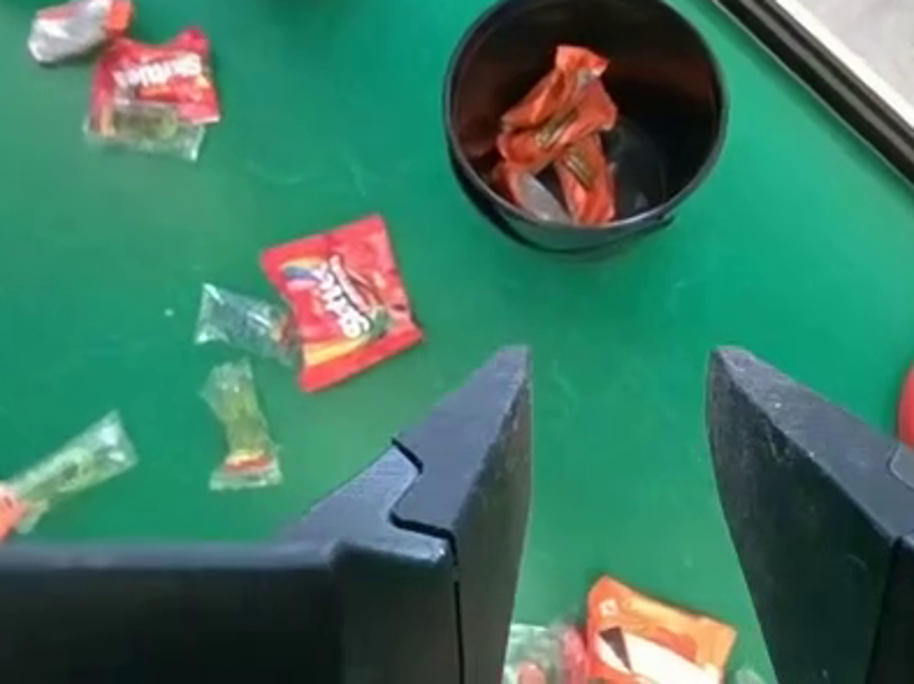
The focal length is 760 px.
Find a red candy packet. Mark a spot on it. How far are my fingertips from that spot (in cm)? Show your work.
Where the fingertips would meet: pixel (637, 389), depth ≈ 10.9 cm
Red candy packet: pixel (330, 270), depth ≈ 47.0 cm
Ahead = object depth − fingertip depth = 47.0 − 10.9 = 36.1 cm
Right of the fingertips ≈ -15.6 cm
Down from the fingertips ≈ -1.3 cm
Distance = √(ahead² + right² + down²) = √(36.1² + (-15.6)² + (-1.3)²) = 39.3 cm
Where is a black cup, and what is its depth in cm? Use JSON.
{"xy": [588, 12], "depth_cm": 42.6}
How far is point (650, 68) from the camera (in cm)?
45.1
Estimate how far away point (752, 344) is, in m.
0.47
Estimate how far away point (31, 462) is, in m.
0.45
